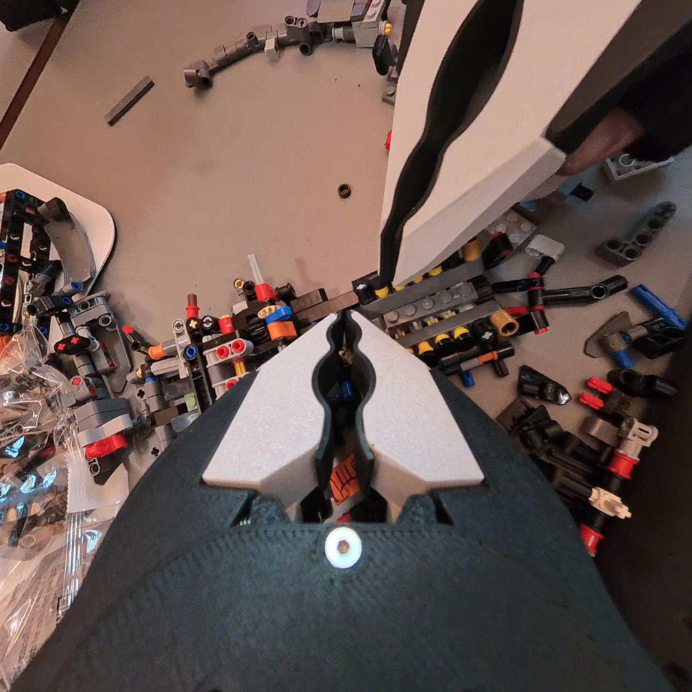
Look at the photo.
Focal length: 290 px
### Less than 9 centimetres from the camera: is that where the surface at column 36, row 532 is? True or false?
false

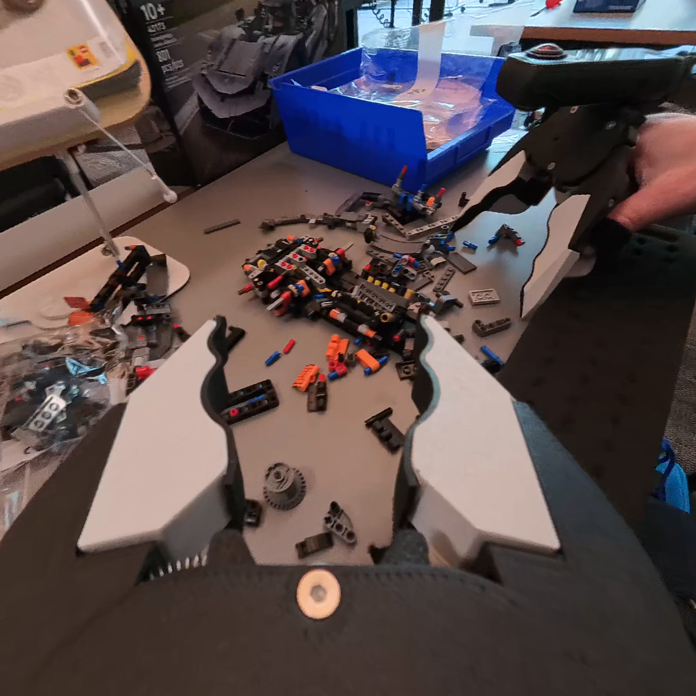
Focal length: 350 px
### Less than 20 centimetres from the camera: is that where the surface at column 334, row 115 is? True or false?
false

